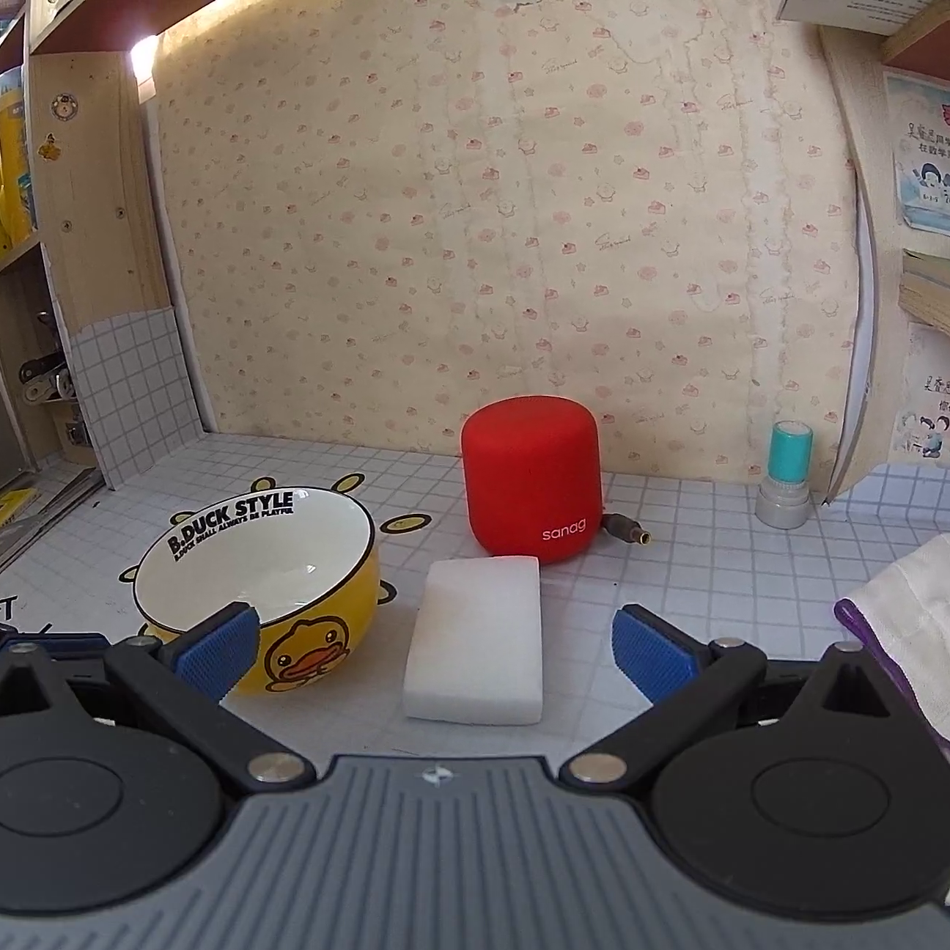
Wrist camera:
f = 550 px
Query: Which is more close to camera, the sponge at x=476, y=638 or the worktop at x=696, y=572?
Result: That would be the sponge.
Query: What's the minimum gripper opening that fits around the sponge at x=476, y=638?
Result: Maybe 0.058 metres.
Query: What's the range from the camera to the speaker at x=534, y=477?
Result: About 0.277 metres.
Query: Work out how far the bowl at x=263, y=580 is from the camera's viewpoint.
Result: That's 0.275 metres.
